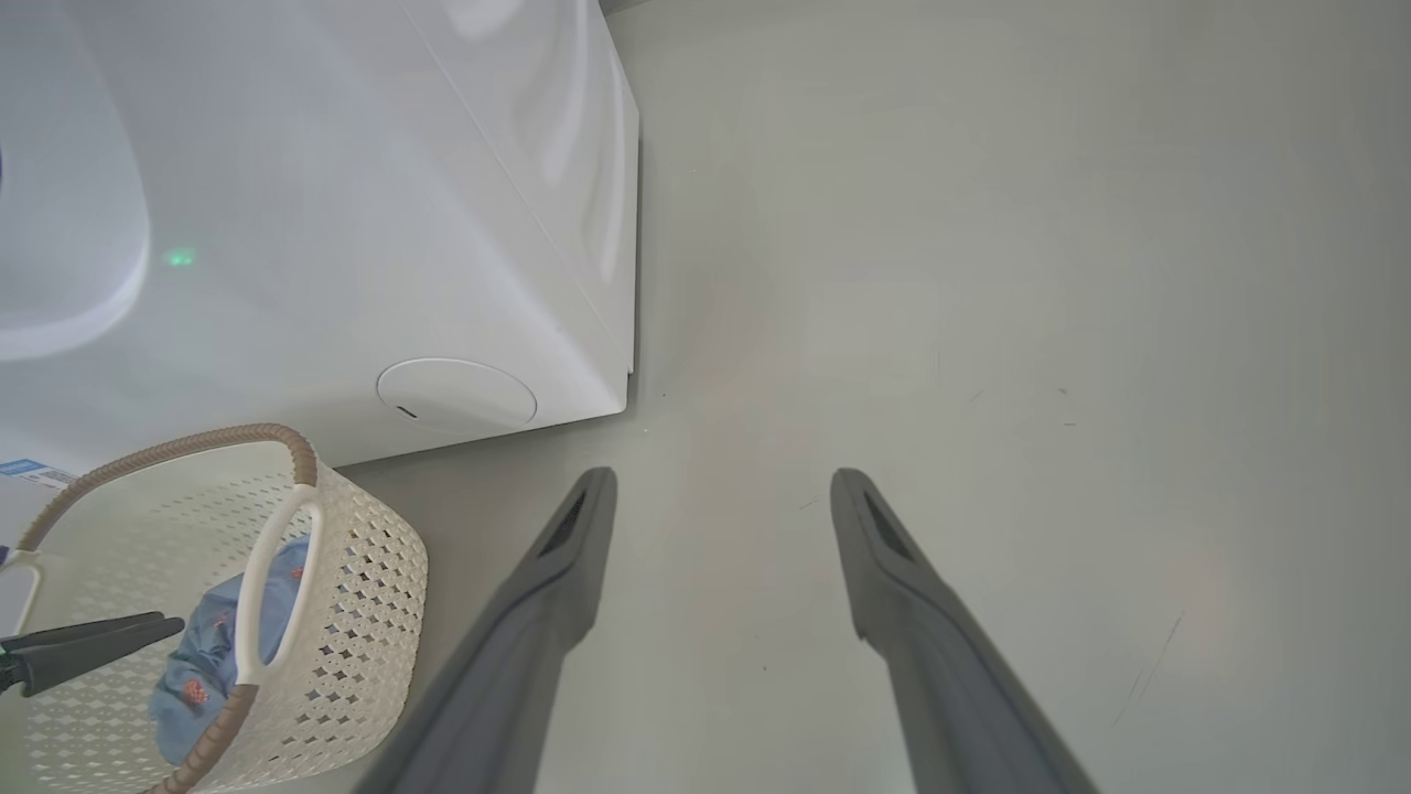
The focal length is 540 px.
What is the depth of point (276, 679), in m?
0.262
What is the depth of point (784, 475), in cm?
37.3
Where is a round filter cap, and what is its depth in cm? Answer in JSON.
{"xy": [454, 394], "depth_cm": 38.1}
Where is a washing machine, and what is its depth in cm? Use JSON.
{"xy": [330, 221], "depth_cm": 24.5}
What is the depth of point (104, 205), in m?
0.238
